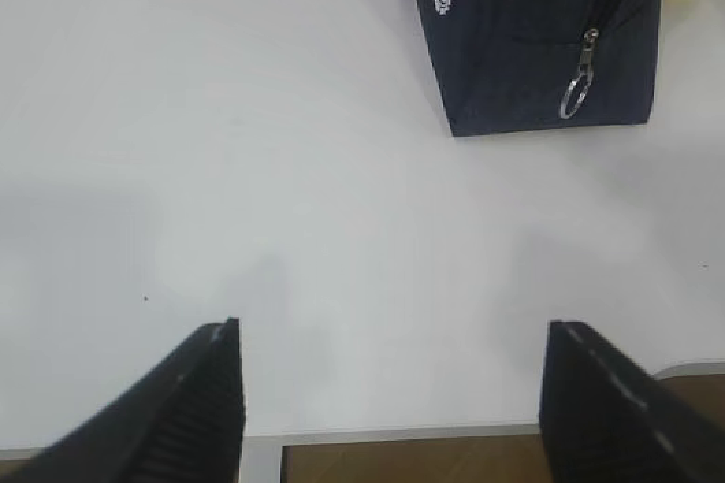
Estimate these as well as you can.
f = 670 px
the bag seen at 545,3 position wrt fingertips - Right 7.9 cm, up 4.0 cm, forward 25.0 cm.
